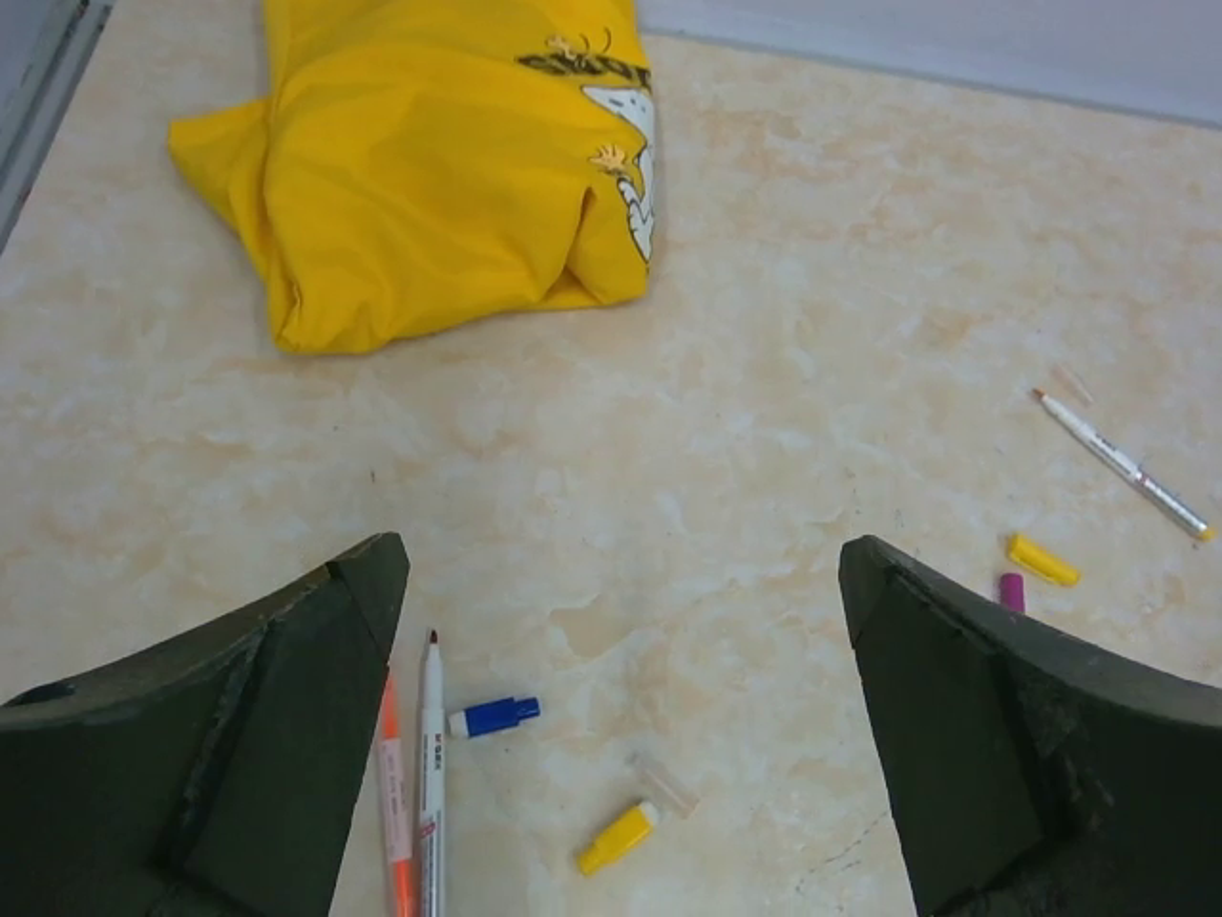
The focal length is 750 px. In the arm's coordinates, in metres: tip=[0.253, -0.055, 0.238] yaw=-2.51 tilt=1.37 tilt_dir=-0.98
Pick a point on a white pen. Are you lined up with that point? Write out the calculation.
White pen: pixel (430, 765)
Spot straight below the gripper: (548, 726)
Gap right in the picture ≈ -0.051 m
Gap up in the picture ≈ -0.019 m
Picture right, in the arm's axes = (cos(yaw), sin(yaw)) = (cos(-2.51), sin(-2.51)) = (-0.807, -0.590)
Picture up, in the arm's axes = (-sin(yaw), cos(yaw)) = (0.590, -0.807)
Move = gap right × picture right + gap up × picture up = -0.051 × (-0.807, -0.590) + (-0.019) × (0.590, -0.807) = (0.030, 0.045) m
Goal = tip + move = (0.253, -0.055) + (0.030, 0.045) = (0.283, -0.010) m
Length of the move = √(0.030² + 0.045²) = 0.054 m
Lined up (within 0.02 m)? 0.054 ≥ 0.02, so no
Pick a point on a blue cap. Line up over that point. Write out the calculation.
Blue cap: pixel (493, 717)
Spot straight below the gripper: (548, 726)
Gap right in the picture ≈ -0.025 m
Gap up in the picture ≈ 0.001 m
Picture right, in the arm's axes = (cos(yaw), sin(yaw)) = (cos(-2.51), sin(-2.51)) = (-0.807, -0.590)
Picture up, in the arm's axes = (-sin(yaw), cos(yaw)) = (0.590, -0.807)
Move = gap right × picture right + gap up × picture up = -0.025 × (-0.807, -0.590) + 0.001 × (0.590, -0.807) = (0.021, 0.014) m
Goal = tip + move = (0.253, -0.055) + (0.021, 0.014) = (0.274, -0.041) m
Length of the move = √(0.021² + 0.014²) = 0.025 m
Lined up before the move (within 0.02 m)? 0.025 ≥ 0.02, so no
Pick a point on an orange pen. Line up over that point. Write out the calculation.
Orange pen: pixel (392, 803)
Spot straight below the gripper: (548, 726)
Gap right in the picture ≈ -0.066 m
Gap up in the picture ≈ -0.034 m
Picture right, in the arm's axes = (cos(yaw), sin(yaw)) = (cos(-2.51), sin(-2.51)) = (-0.807, -0.590)
Picture up, in the arm's axes = (-sin(yaw), cos(yaw)) = (0.590, -0.807)
Move = gap right × picture right + gap up × picture up = -0.066 × (-0.807, -0.590) + (-0.034) × (0.590, -0.807) = (0.033, 0.066) m
Goal = tip + move = (0.253, -0.055) + (0.033, 0.066) = (0.286, 0.011) m
Length of the move = √(0.033² + 0.066²) = 0.074 m
Lined up before the move (within 0.02 m)? 0.074 ≥ 0.02, so no
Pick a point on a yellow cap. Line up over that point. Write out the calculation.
Yellow cap: pixel (617, 837)
Spot straight below the gripper: (548, 726)
Gap right in the picture ≈ 0.032 m
Gap up in the picture ≈ -0.047 m
Picture right, in the arm's axes = (cos(yaw), sin(yaw)) = (cos(-2.51), sin(-2.51)) = (-0.807, -0.590)
Picture up, in the arm's axes = (-sin(yaw), cos(yaw)) = (0.590, -0.807)
Move = gap right × picture right + gap up × picture up = 0.032 × (-0.807, -0.590) + (-0.047) × (0.590, -0.807) = (-0.054, 0.019) m
Goal = tip + move = (0.253, -0.055) + (-0.054, 0.019) = (0.199, -0.036) m
Length of the move = √((-0.054)² + 0.019²) = 0.057 m
Lined up before the move (within 0.02 m)? 0.057 ≥ 0.02, so no
